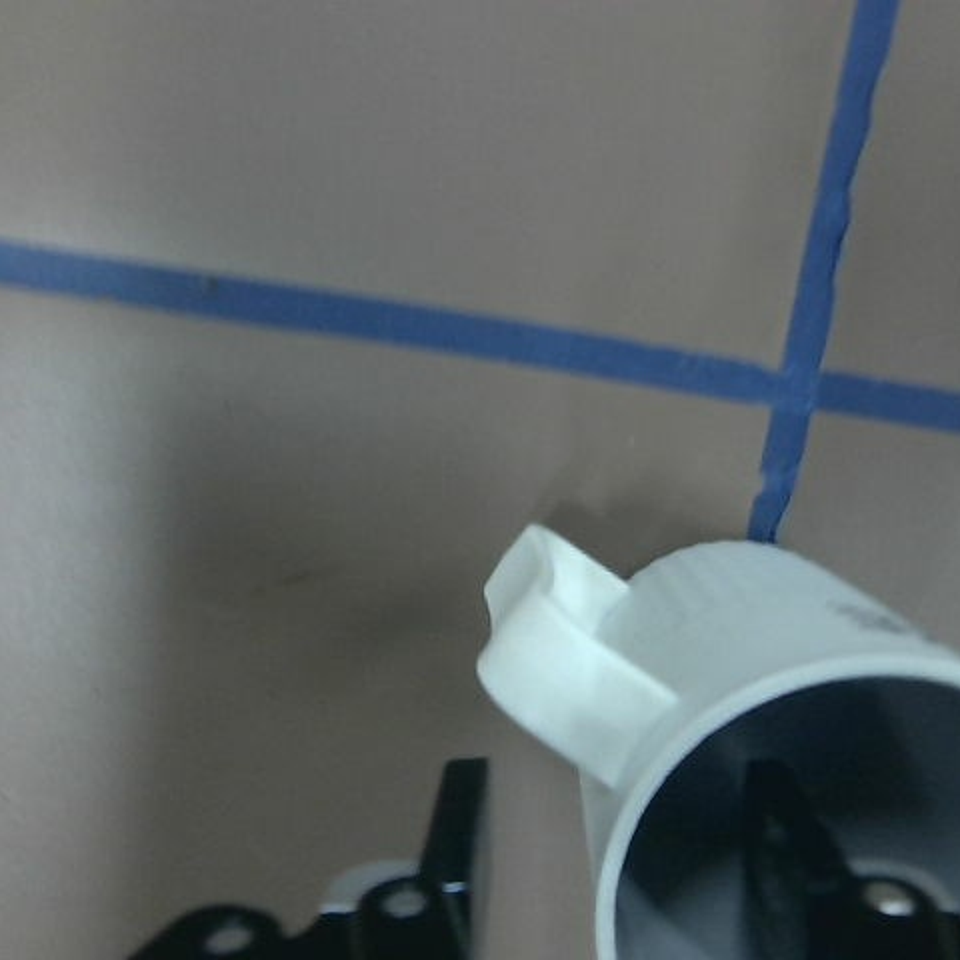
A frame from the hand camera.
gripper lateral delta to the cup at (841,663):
3 cm to the right
